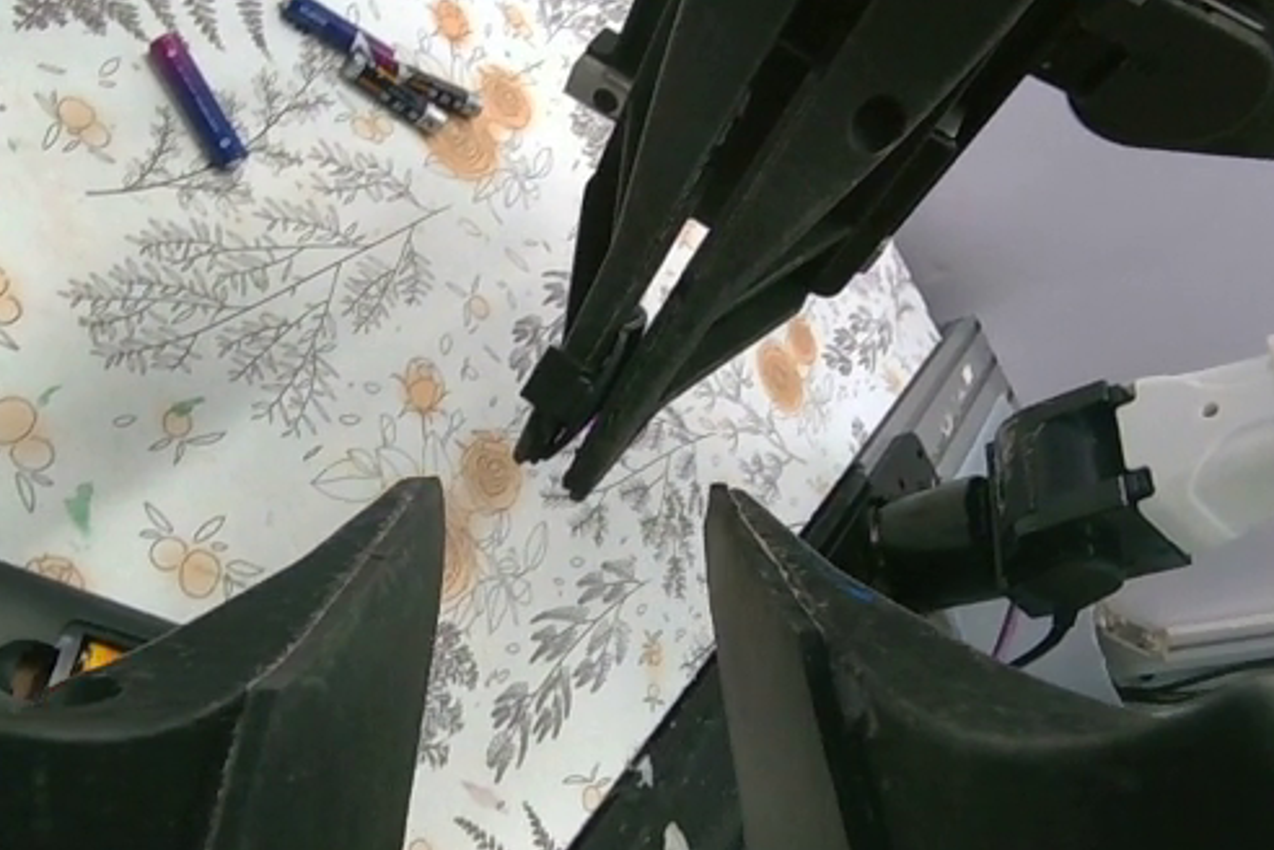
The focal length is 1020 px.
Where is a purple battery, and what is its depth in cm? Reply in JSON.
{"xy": [169, 53], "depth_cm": 30.6}
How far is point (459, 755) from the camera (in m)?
0.309
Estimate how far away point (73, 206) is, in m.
0.276
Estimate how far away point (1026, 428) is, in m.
0.465
